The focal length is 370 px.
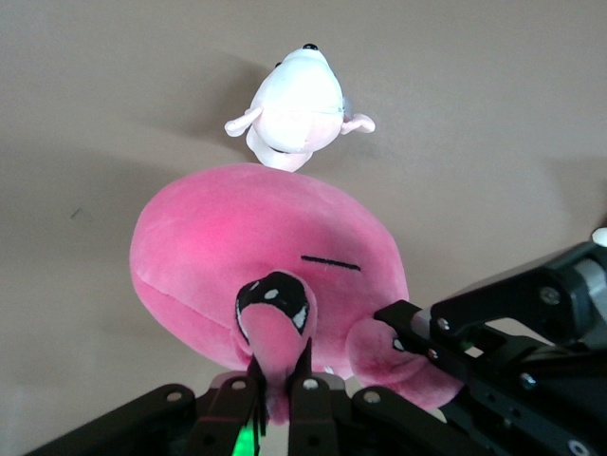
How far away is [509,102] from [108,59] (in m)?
0.604

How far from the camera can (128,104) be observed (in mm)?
478

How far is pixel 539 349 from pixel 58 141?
550 millimetres

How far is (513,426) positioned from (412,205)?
0.498m

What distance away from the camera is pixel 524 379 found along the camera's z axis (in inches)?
5.48

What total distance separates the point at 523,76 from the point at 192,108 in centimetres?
52.8

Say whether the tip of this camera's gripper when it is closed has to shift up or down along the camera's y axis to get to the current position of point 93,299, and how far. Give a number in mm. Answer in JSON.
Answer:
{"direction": "down", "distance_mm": 37}

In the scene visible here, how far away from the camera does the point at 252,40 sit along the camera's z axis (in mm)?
491

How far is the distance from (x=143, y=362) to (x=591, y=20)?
2.992ft

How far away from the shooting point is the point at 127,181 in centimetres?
50.3

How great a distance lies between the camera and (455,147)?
0.604 meters

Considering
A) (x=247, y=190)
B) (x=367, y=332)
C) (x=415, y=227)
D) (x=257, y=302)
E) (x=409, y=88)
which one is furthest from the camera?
(x=415, y=227)

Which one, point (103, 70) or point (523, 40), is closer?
point (103, 70)

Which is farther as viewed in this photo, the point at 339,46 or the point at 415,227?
the point at 415,227

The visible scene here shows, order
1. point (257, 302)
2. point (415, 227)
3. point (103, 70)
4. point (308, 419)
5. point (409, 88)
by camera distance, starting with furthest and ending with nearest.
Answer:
point (415, 227) → point (409, 88) → point (103, 70) → point (257, 302) → point (308, 419)

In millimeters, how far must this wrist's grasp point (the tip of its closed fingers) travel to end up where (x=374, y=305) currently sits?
56

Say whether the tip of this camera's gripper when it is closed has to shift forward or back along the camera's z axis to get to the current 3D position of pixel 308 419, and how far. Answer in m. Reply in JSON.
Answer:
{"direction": "back", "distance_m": 0.068}

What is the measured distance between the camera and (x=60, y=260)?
0.511m

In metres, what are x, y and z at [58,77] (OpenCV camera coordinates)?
(-0.307, -0.191, 0.451)

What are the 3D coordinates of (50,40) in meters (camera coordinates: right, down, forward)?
(-0.308, -0.230, 0.439)

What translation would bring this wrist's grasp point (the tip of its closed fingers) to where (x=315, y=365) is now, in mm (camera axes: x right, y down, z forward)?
(15, 2, 13)

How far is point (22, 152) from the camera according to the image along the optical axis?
0.464 metres

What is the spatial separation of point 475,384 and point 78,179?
52.2cm

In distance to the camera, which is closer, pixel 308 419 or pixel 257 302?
pixel 308 419

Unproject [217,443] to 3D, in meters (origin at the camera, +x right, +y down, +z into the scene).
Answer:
(-0.021, 0.050, 0.087)

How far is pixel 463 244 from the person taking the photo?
661mm

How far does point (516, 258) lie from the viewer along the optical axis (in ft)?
2.291
